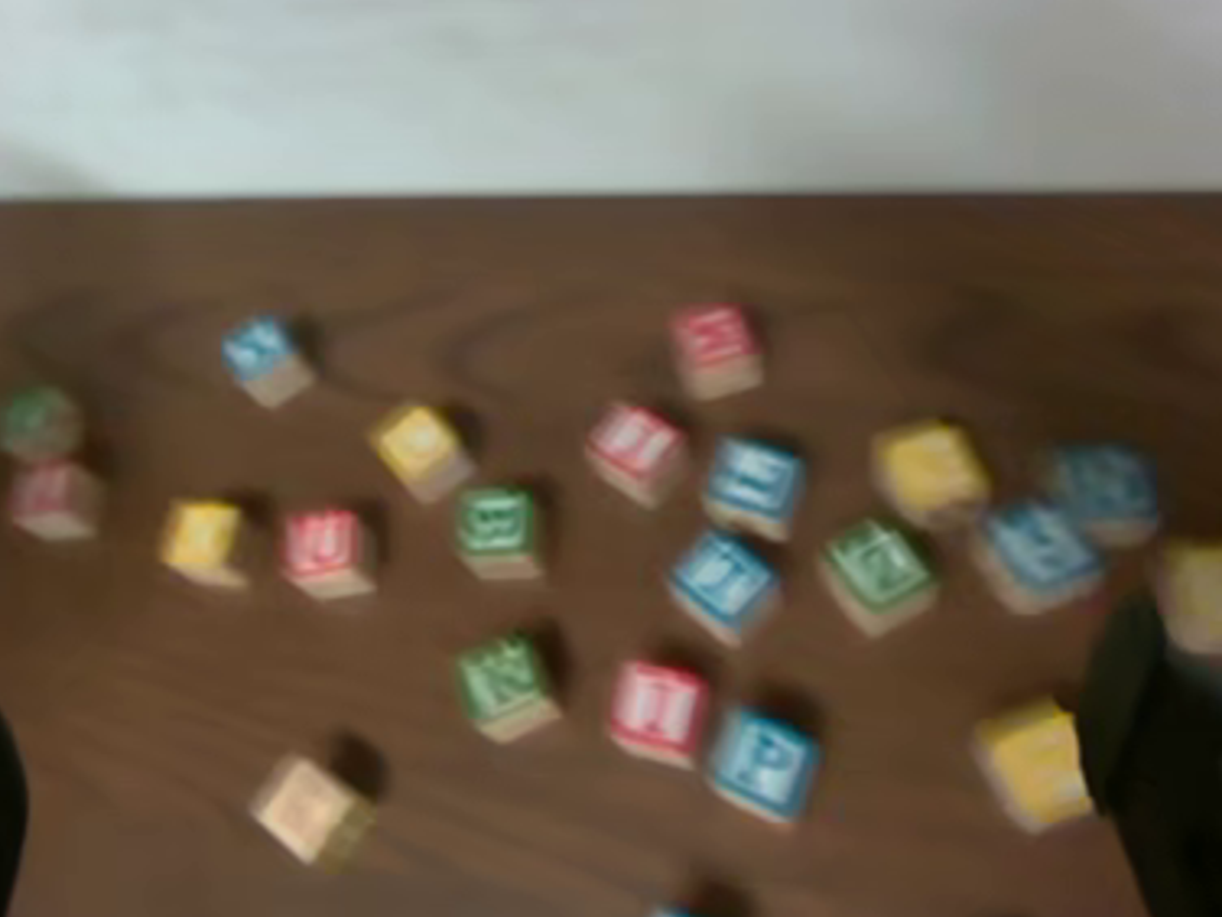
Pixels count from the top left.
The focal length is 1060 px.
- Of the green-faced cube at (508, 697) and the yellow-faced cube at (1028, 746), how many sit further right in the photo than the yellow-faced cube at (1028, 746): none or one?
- None
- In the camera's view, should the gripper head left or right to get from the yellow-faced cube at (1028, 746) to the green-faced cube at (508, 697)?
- Left
